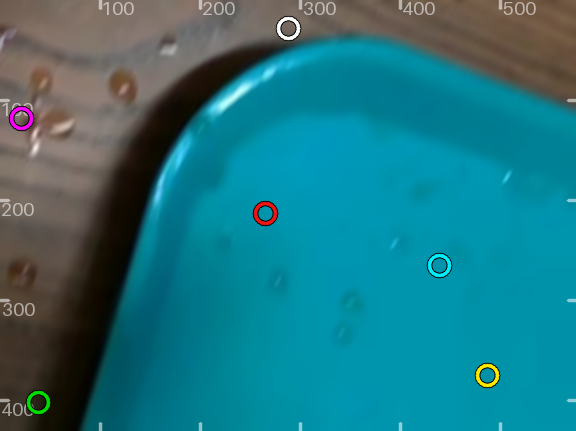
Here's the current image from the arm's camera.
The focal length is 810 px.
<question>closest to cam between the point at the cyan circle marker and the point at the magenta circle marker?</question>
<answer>point at the magenta circle marker</answer>
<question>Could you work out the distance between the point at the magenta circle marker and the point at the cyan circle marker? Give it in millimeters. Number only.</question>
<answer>108</answer>
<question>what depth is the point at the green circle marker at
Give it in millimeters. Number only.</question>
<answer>172</answer>
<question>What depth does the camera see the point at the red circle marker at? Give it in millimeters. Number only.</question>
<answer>186</answer>
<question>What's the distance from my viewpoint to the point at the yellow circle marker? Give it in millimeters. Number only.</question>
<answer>217</answer>
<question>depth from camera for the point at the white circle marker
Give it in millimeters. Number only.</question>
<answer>186</answer>
